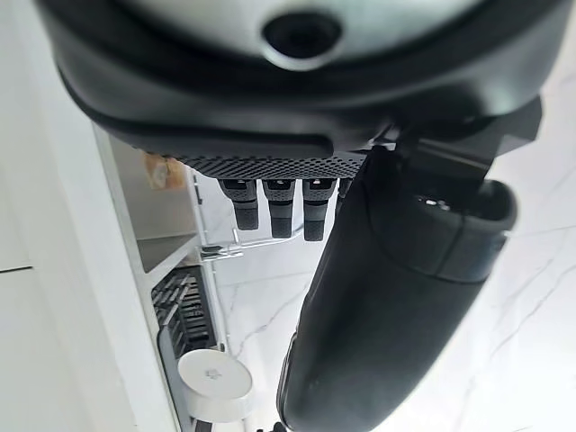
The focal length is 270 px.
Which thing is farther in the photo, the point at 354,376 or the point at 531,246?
the point at 531,246

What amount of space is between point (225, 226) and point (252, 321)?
0.312 meters

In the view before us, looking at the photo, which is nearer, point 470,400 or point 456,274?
point 456,274

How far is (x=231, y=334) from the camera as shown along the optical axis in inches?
32.86

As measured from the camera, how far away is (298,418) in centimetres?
8.8

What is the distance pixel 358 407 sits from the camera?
0.084 meters

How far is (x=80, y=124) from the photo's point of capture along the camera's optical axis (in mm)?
223

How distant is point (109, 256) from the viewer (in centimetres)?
24.5

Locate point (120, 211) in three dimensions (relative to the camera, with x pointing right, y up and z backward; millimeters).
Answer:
(-169, 14, -254)

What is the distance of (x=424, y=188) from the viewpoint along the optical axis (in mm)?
61

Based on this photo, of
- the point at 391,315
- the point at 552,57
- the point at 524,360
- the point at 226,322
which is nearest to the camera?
the point at 552,57

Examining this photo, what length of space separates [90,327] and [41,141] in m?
0.170

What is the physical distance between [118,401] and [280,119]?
341 millimetres

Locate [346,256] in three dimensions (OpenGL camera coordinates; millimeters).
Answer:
(12, -8, -72)

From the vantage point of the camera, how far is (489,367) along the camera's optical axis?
95.9cm

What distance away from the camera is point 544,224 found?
2.862ft

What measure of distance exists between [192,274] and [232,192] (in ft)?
1.763

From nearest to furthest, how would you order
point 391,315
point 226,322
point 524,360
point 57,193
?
point 391,315 → point 57,193 → point 226,322 → point 524,360

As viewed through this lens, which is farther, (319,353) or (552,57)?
(319,353)

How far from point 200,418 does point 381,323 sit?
496 millimetres

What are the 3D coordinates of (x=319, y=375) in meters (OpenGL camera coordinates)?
(0.006, -0.046, -0.083)

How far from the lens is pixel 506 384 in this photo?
985 mm

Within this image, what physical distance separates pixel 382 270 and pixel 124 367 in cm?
29.8
